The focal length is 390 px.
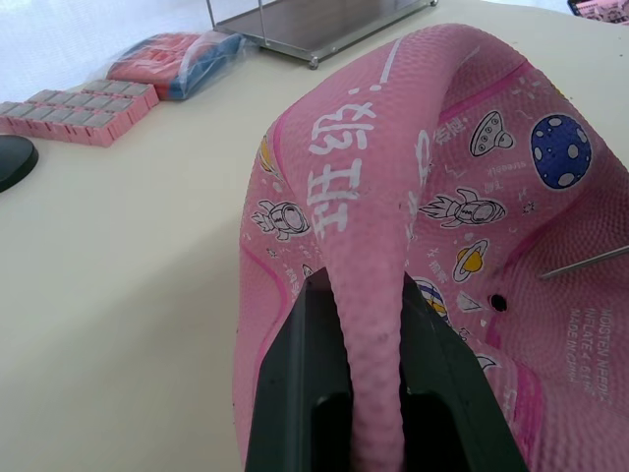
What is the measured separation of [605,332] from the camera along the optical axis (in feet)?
0.47

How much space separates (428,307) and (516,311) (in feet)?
0.38

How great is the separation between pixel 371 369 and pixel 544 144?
0.12 meters

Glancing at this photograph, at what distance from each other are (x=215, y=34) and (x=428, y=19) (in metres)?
0.30

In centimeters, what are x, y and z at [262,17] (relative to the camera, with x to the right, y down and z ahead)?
(-7.1, -30.5, 53.8)

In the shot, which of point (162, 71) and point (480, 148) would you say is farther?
point (162, 71)

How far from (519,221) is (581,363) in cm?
5.6

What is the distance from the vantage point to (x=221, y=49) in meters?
0.47

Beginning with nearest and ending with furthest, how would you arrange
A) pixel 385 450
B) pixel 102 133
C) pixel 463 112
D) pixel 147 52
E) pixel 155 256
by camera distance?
pixel 385 450 → pixel 463 112 → pixel 155 256 → pixel 102 133 → pixel 147 52

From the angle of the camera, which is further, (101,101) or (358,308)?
(101,101)

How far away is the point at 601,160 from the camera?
0.456 feet

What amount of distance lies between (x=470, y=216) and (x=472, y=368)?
0.10 m

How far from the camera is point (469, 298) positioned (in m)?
0.17

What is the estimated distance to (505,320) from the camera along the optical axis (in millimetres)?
163

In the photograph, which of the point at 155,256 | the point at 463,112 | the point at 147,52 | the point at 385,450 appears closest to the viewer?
the point at 385,450

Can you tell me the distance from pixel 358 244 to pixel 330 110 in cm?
3.3

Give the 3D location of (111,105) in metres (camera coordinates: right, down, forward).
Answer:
(-0.204, -0.132, 0.389)

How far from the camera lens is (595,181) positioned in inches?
5.64

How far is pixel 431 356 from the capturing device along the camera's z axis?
6.1cm

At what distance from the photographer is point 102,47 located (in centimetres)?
47.9

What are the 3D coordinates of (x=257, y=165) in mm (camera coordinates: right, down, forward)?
(-18, -22, 121)

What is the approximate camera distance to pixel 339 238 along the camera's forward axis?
0.06 meters

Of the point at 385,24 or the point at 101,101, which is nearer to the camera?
the point at 101,101
